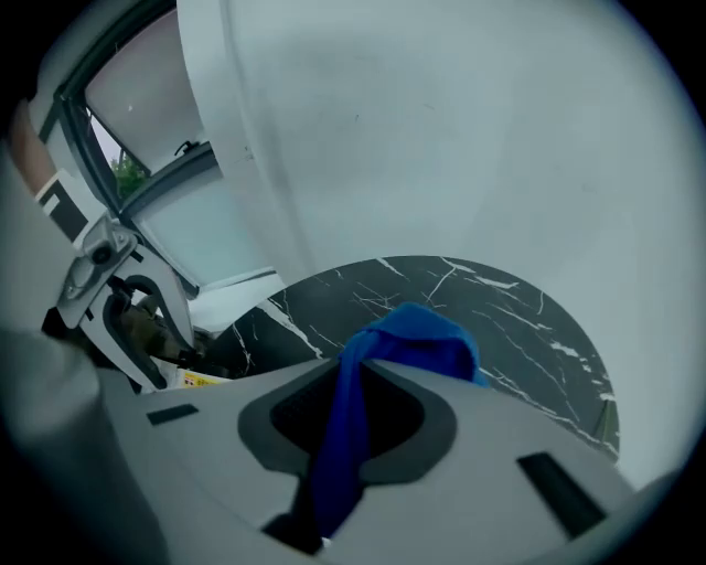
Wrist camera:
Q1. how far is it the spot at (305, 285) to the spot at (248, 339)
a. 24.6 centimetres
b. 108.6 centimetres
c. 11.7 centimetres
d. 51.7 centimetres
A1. c

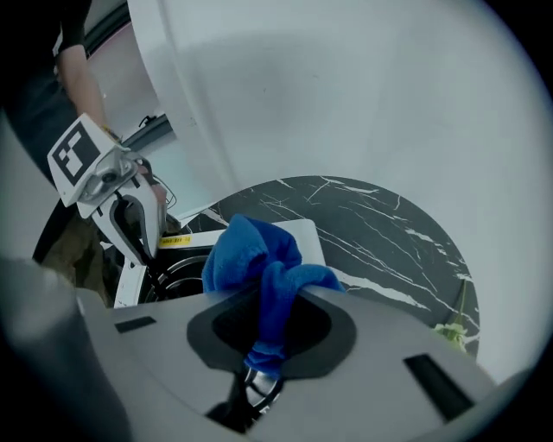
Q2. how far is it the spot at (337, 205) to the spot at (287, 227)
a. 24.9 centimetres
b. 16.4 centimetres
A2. b

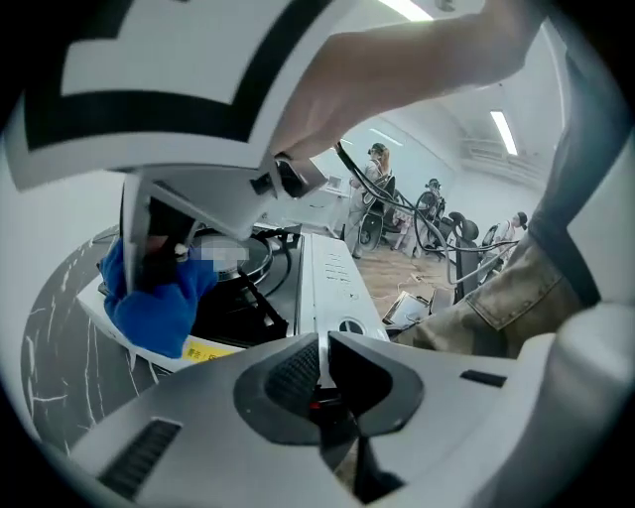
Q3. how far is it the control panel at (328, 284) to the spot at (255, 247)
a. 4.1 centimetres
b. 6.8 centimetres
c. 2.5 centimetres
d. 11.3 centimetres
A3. d

